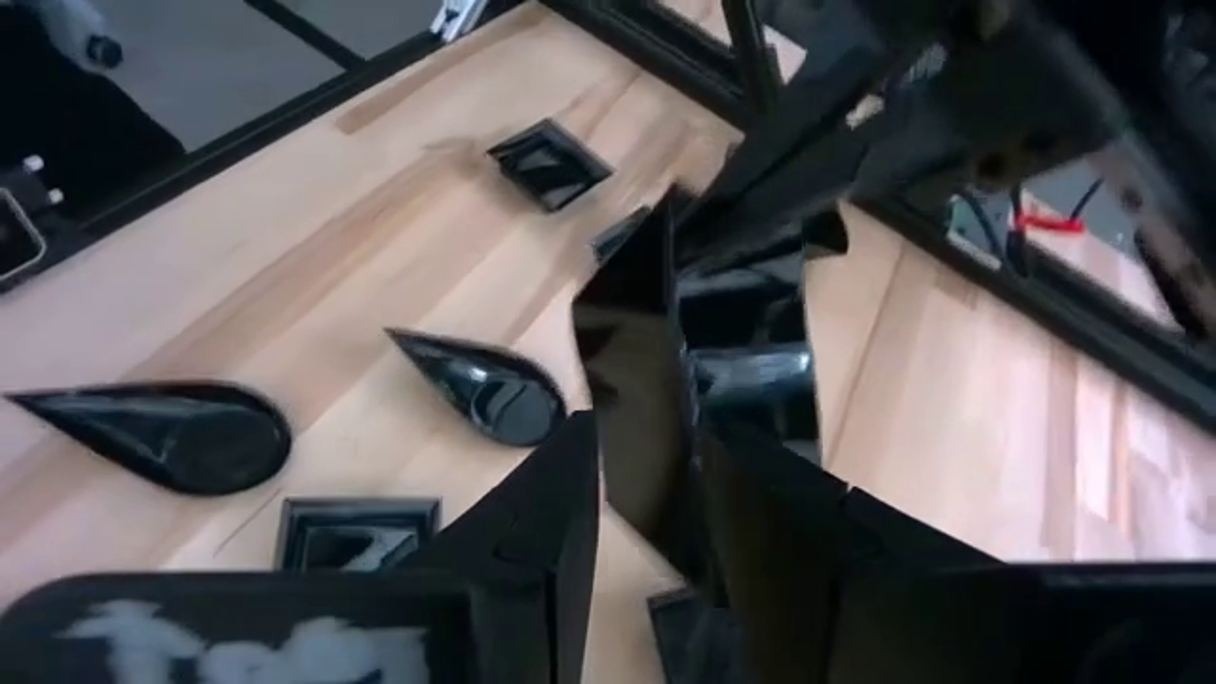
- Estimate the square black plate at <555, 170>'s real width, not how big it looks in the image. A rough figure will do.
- A grasp on the square black plate at <555, 170> requires a jaw opening of about 59 mm.
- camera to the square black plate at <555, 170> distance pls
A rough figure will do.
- The square black plate at <555, 170> lies at roughly 404 mm from the camera.
